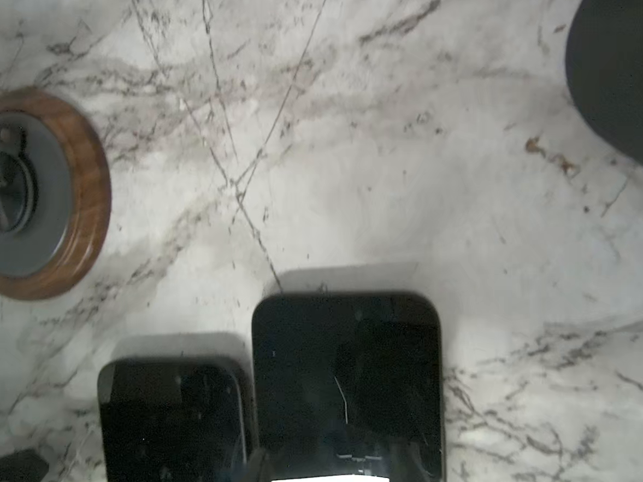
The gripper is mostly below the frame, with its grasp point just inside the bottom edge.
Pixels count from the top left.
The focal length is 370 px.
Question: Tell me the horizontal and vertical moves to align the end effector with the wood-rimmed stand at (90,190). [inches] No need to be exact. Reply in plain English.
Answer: Translate 4 in to the left and 2 in up.

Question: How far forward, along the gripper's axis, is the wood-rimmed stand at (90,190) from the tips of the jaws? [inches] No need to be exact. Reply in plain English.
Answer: 4 in ahead.

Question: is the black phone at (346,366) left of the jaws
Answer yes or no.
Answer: no

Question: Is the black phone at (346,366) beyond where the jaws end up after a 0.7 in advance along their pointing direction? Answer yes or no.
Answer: yes

